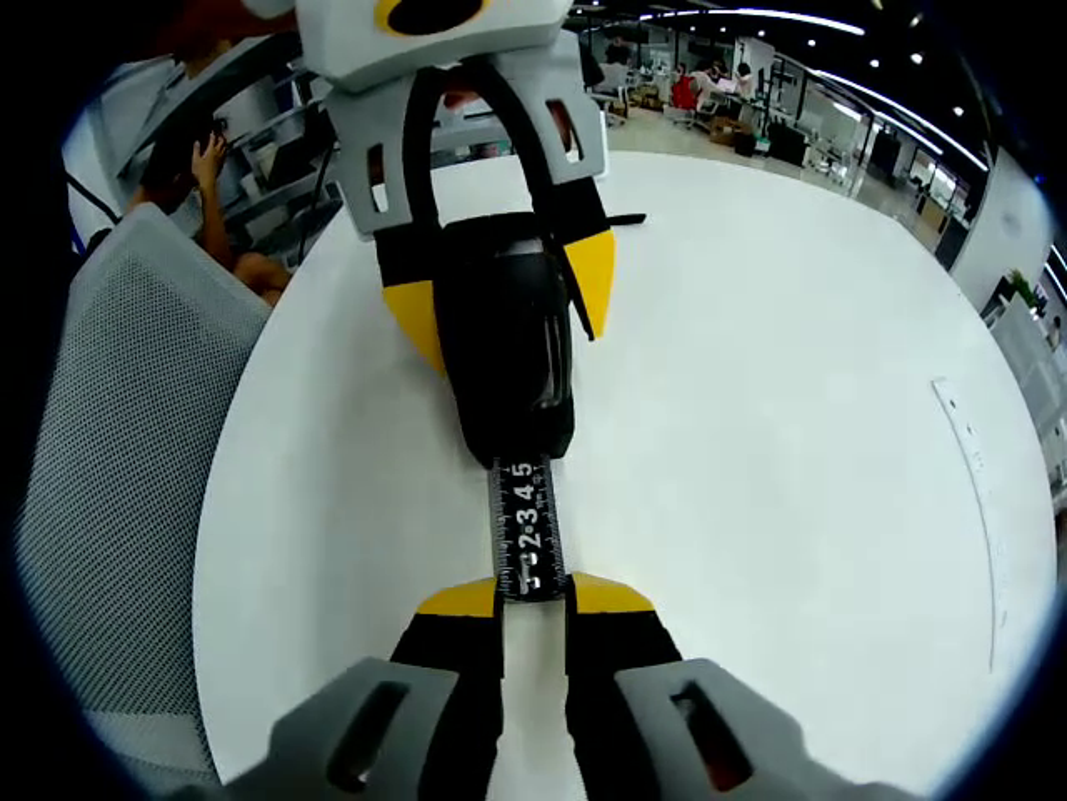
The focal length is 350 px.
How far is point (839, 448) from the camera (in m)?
0.142
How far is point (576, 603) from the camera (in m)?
0.089
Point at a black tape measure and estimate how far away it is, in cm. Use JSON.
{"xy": [530, 574], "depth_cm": 11.2}
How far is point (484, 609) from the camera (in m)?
0.084
